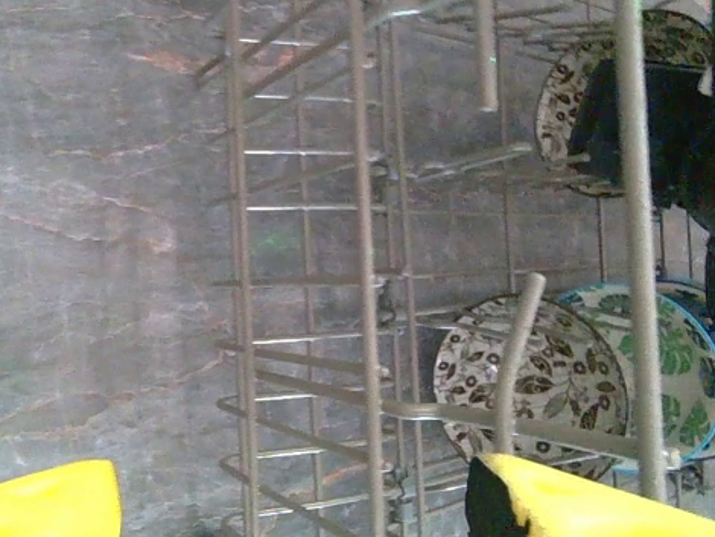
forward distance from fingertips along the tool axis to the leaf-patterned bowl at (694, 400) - 23.9 cm.
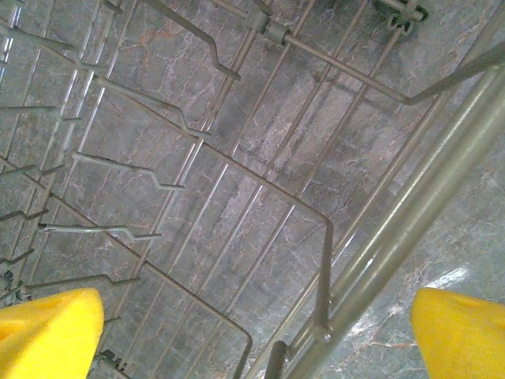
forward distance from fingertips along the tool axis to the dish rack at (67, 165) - 20.9 cm.
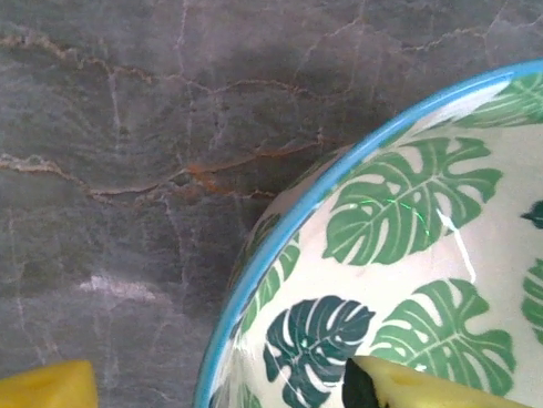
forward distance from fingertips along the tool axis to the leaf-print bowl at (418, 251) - 4.4 cm.
